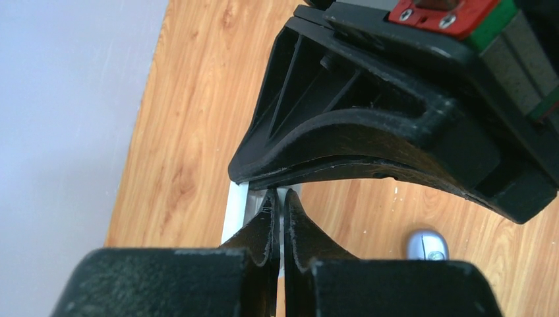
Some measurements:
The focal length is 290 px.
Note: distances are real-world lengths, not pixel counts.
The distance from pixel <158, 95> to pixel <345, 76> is 527 millimeters.
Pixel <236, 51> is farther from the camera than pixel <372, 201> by 101 millimeters.
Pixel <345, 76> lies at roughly 98 millimeters from the camera.
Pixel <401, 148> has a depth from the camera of 62 millimeters.
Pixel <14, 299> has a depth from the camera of 441 millimeters.
